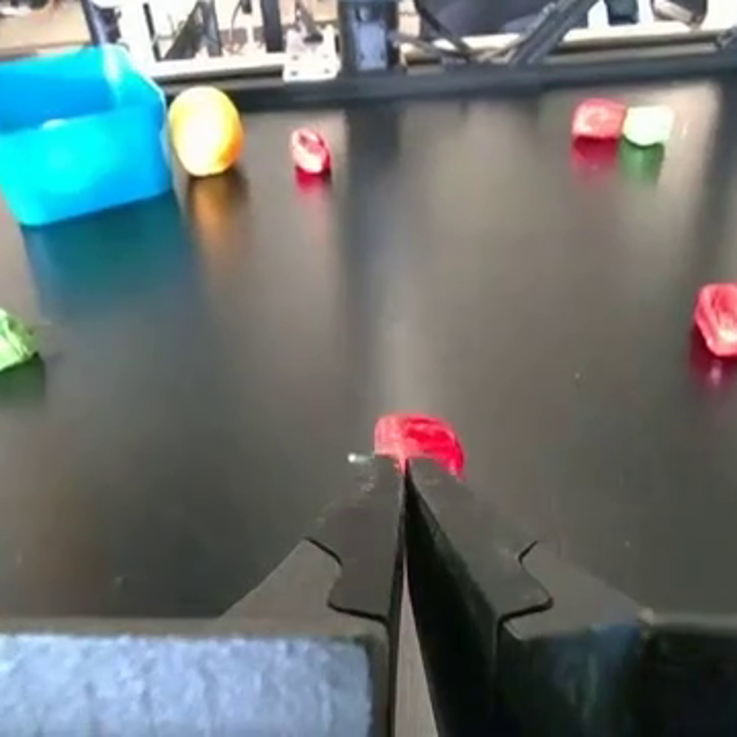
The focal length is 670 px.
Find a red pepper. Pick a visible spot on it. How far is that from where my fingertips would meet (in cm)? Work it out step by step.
Where the fingertips would meet: pixel (408, 490), depth ≈ 11.0 cm
Red pepper: pixel (731, 304), depth ≈ 28.6 cm
Forward = object depth - fingertip depth = 28.6 - 11.0 = 17.6 cm
Right of the fingertips ≈ 15.7 cm
Down from the fingertips ≈ -5.0 cm
Straight-line distance = sqrt(forward^2 + right^2 + down^2) = sqrt(17.6^2 + 15.7^2 + (-5.0)^2) = 24.1 cm
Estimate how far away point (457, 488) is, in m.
0.09
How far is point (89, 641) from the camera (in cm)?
3.4
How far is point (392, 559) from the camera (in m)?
0.07
